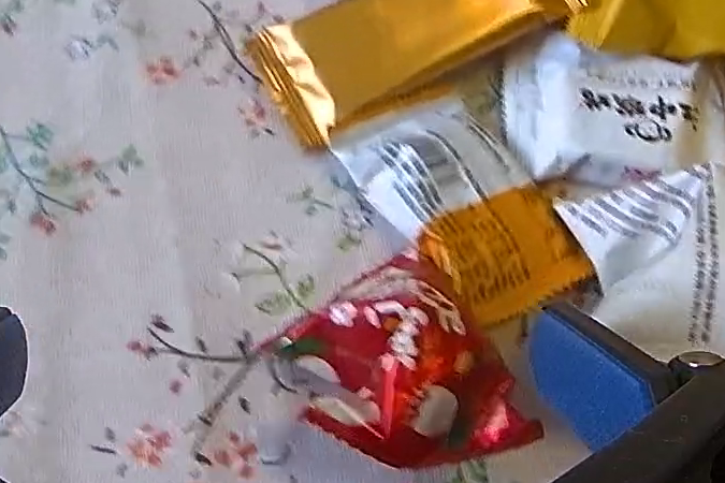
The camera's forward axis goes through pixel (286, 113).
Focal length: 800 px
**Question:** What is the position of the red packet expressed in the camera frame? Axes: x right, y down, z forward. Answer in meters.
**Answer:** (0.023, 0.052, 0.153)

